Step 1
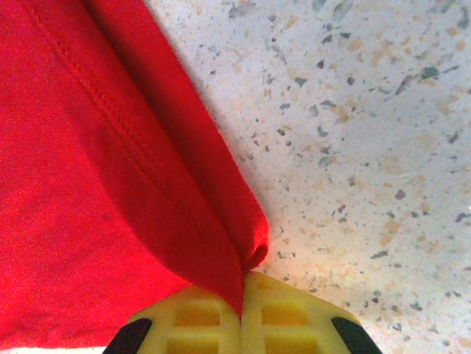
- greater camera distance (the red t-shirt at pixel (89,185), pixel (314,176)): the red t-shirt at pixel (89,185)
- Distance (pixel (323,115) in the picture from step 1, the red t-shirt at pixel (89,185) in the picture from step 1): 8.9 centimetres
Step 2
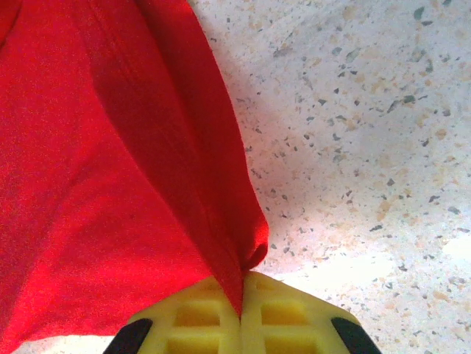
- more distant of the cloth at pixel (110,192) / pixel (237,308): the cloth at pixel (110,192)
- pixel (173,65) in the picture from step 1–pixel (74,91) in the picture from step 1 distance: 3.2 centimetres
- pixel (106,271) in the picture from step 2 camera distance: 16.1 centimetres
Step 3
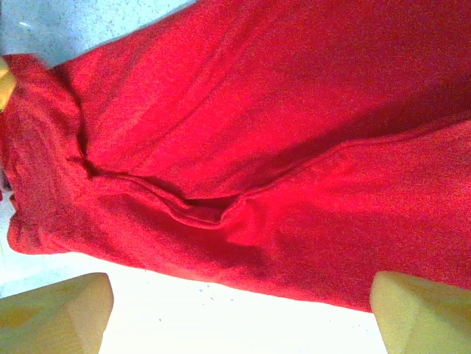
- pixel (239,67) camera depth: 18.3 centimetres
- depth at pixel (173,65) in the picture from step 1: 8.1 centimetres
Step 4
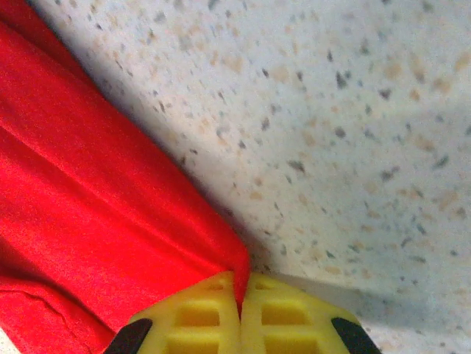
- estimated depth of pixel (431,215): 6.5 centimetres
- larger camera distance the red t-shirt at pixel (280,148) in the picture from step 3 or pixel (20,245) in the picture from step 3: pixel (20,245) in the picture from step 3
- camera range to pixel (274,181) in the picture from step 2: 11.8 centimetres
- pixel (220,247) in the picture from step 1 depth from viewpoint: 8.7 centimetres
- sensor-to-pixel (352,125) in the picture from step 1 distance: 6.9 centimetres
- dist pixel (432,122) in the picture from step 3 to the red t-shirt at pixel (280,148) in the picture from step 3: 7.8 centimetres
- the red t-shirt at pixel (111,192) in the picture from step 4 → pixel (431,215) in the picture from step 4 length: 9.0 centimetres
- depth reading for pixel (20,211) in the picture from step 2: 18.6 centimetres
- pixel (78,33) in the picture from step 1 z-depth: 8.2 centimetres
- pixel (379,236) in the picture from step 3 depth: 15.2 centimetres
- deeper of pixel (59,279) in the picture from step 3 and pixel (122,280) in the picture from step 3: pixel (59,279) in the picture from step 3
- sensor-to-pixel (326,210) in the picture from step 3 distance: 16.5 centimetres
